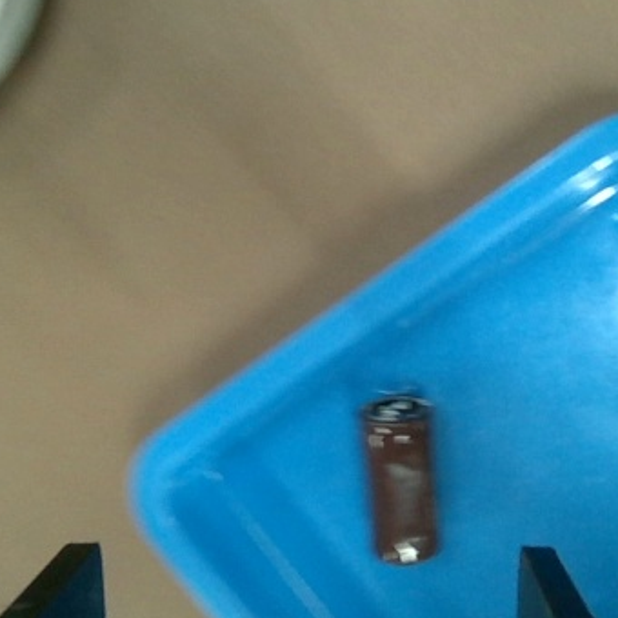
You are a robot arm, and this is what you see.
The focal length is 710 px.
1. In 3D, how far are the fingertips from the dark brown electrolytic capacitor? Don't use digits.
eleven centimetres
